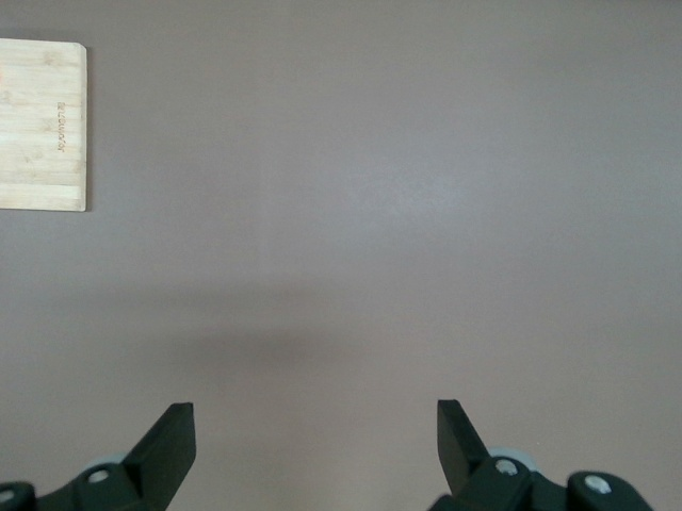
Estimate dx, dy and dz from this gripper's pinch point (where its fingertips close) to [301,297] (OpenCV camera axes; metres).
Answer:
(-0.054, 0.001, 0.460)

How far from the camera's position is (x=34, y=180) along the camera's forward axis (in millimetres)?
594

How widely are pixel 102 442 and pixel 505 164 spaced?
0.750 m

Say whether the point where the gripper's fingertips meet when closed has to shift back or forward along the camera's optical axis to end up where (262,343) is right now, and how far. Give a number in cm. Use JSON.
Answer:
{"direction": "forward", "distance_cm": 46.4}

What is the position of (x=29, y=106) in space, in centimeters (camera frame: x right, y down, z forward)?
(-45.1, -21.6, 58.6)

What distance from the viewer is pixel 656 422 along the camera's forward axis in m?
0.641

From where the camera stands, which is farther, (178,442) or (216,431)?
(216,431)

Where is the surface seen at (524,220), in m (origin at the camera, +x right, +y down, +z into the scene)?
(0.273, -0.055, 0.619)

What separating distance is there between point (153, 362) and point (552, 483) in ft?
2.077

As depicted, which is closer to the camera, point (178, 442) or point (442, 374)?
point (178, 442)

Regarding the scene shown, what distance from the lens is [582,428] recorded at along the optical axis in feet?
2.102

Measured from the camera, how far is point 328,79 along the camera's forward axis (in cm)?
60.3

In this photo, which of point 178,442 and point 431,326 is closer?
point 178,442

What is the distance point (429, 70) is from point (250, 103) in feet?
0.878

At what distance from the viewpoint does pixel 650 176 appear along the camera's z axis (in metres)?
0.616

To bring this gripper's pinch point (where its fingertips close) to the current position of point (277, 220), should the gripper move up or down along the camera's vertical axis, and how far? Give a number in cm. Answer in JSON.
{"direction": "up", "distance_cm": 11.4}

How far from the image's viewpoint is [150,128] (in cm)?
60.5

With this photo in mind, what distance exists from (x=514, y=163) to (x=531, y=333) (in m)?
0.261

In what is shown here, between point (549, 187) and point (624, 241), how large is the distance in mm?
144

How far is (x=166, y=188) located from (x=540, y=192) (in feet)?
1.835

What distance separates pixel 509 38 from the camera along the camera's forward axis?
60.1 centimetres

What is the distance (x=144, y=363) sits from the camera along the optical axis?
2.060ft

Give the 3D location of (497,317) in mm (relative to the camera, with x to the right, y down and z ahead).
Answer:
(234, 93, 629)

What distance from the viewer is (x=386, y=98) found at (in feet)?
1.986

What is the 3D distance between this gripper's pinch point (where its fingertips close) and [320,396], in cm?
49.6
